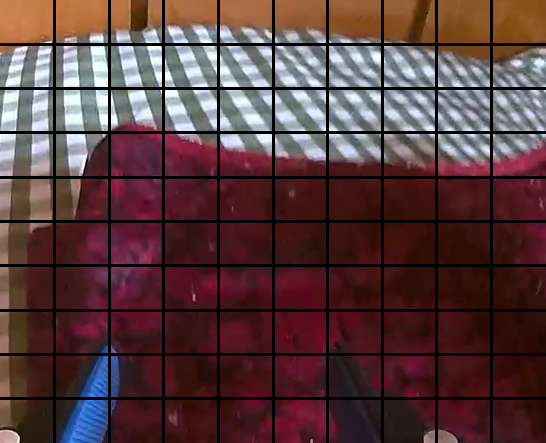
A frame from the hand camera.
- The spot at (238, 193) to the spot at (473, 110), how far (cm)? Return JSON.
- {"answer_cm": 40.8}
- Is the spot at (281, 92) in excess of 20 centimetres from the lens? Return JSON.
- {"answer": true}
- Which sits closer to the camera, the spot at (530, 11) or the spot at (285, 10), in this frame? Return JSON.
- {"answer": "spot at (285, 10)"}
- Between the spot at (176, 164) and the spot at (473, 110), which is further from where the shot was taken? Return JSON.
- {"answer": "spot at (473, 110)"}
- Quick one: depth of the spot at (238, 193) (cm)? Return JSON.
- {"answer_cm": 21.1}
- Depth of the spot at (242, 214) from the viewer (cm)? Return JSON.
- {"answer_cm": 20.4}
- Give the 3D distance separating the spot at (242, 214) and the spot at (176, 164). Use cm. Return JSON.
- {"answer_cm": 4.1}
